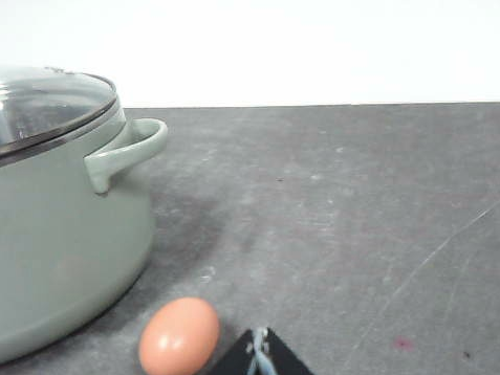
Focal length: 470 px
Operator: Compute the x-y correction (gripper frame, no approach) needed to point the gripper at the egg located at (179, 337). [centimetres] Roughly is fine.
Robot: To line the gripper up with the egg located at (179, 337) in its own frame, it should move 5 centimetres left and 8 centimetres down.
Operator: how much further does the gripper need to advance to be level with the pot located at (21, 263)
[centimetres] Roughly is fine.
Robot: Moving straight along its axis, the tool tip reaches the level of the pot located at (21, 263) after 13 centimetres.
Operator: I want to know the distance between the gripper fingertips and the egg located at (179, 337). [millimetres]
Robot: The separation between the fingertips and the egg located at (179, 337) measures 151 millimetres.
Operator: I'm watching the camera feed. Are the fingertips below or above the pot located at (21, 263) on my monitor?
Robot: In the image, the fingertips are below the pot located at (21, 263).
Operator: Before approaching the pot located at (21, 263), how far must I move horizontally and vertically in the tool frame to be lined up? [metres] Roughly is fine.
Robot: In the tool frame, pointing the fingers straight at the pot located at (21, 263) calls for a shift of 0.13 metres left and 0.03 metres down.
